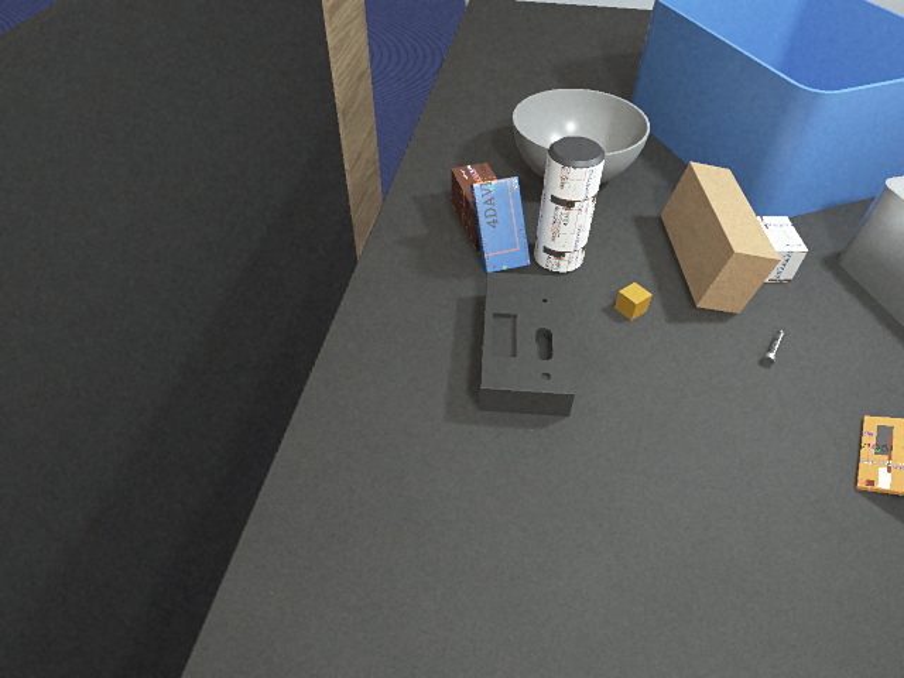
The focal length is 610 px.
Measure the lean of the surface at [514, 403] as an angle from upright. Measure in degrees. ~0°
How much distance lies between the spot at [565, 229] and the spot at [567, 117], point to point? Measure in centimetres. ~27.5 cm
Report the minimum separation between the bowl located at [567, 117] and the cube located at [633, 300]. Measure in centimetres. ~16.2 cm
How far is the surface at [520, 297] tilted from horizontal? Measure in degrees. ~0°
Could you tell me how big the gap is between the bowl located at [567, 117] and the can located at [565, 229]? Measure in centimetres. ~7.1 cm
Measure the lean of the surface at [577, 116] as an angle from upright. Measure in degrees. ~25°
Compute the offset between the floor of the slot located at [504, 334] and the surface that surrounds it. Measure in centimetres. ~0.5 cm
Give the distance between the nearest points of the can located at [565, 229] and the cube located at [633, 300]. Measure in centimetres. ~6.3 cm
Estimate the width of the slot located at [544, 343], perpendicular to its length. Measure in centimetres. ~1.5 cm
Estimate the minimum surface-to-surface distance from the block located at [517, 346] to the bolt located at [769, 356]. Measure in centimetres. ~18.1 cm
